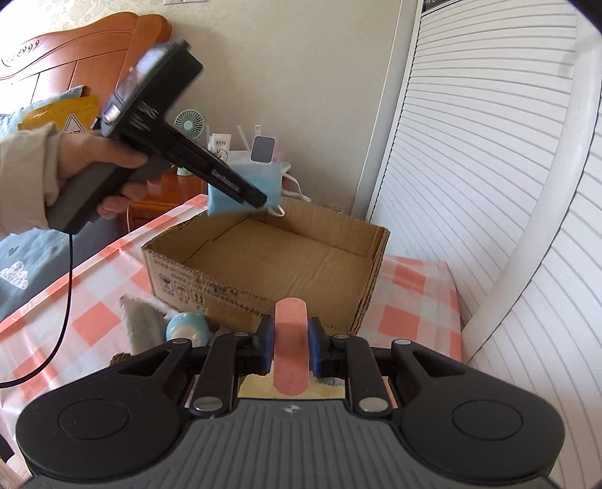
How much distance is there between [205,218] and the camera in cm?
38.9

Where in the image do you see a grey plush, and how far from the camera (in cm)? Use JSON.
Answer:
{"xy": [145, 324], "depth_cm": 25.8}

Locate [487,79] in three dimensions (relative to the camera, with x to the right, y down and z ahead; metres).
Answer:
(0.368, -0.338, 0.357)

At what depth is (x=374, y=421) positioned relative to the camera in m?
0.055

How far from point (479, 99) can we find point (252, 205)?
49.6cm

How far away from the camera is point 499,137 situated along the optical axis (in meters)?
0.348

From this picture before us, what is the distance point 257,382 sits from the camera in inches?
9.38

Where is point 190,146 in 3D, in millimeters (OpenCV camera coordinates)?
(-76, -82, 188)

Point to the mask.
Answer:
(266, 178)

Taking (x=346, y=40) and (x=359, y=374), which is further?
(x=346, y=40)

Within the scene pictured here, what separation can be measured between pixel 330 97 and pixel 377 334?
0.835 meters

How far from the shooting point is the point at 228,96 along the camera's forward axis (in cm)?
85.6

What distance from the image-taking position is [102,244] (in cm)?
63.0

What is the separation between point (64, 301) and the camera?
286 mm

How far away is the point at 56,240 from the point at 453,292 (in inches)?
34.00

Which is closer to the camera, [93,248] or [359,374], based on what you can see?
[359,374]

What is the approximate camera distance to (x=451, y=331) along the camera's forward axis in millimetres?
350

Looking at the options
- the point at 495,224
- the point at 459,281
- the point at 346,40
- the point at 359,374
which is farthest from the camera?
the point at 346,40

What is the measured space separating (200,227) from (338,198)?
789 mm
